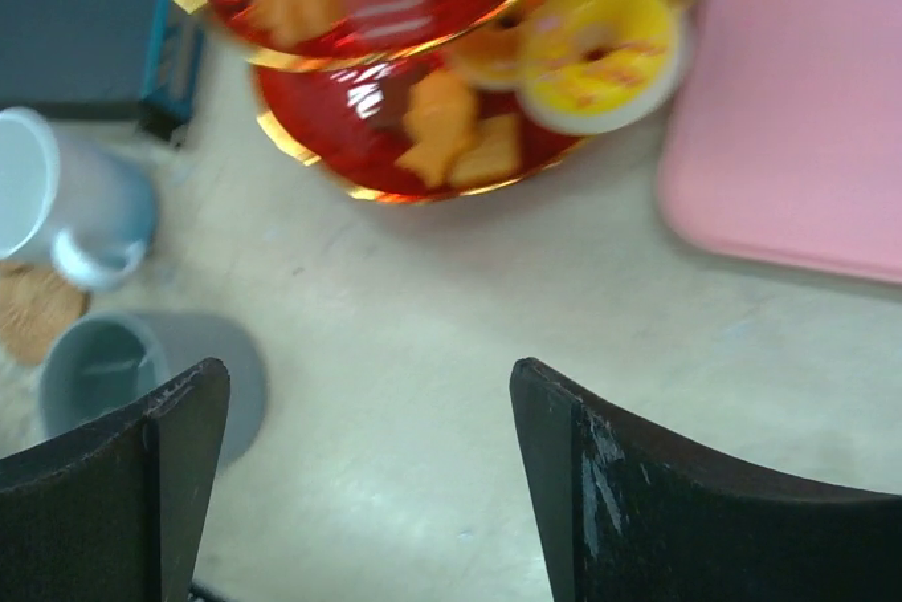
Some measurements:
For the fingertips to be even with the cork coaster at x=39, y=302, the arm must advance 19.4 cm.
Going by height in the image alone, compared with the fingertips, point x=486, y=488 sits lower.
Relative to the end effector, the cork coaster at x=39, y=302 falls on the left.
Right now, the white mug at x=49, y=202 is 25.3 cm from the gripper tips.
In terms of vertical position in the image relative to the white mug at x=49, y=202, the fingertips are further down.
